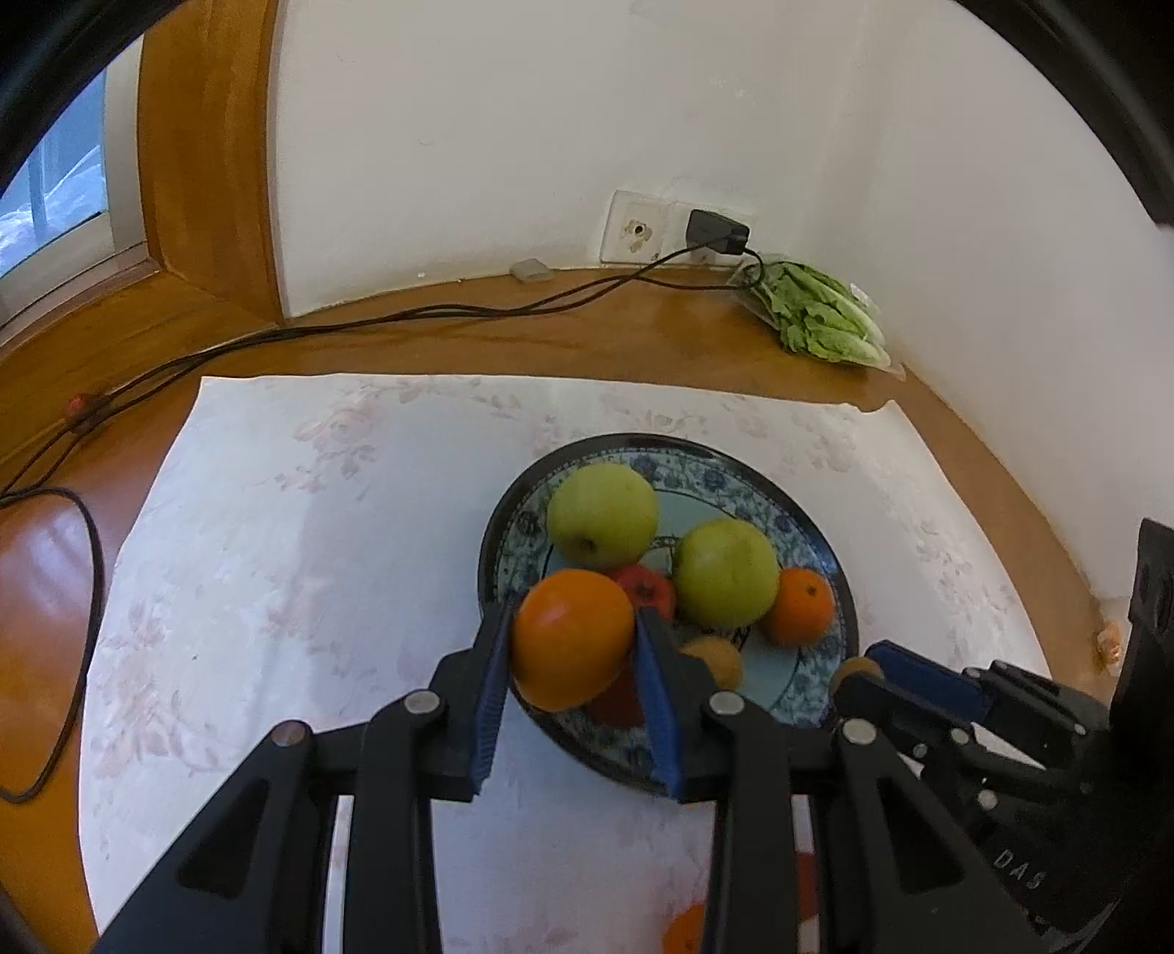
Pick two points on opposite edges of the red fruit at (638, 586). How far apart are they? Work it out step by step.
Actual size ≈ 2.7 cm
Opposite edges: (610, 572), (675, 605)
Apparent size = √((675 − 610)² + (605 − 572)²) = 73 px
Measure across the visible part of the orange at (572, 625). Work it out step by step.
Actual size ≈ 3.7 cm
Opposite edges: (572, 569), (572, 707)
Apparent size = 707 − 569 = 138 px
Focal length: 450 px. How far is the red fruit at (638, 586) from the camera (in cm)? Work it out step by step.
Distance from the camera = focal length × actual size ÷ apparent size = 450 × 2.7 ÷ 73 = 16.6 cm
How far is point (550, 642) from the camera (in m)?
0.105
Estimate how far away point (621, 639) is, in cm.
11.1
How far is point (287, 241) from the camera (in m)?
0.252
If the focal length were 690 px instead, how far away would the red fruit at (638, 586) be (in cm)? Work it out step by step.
Distance from the camera = focal length × actual size ÷ apparent size = 690 × 2.7 ÷ 73 = 25.5 cm
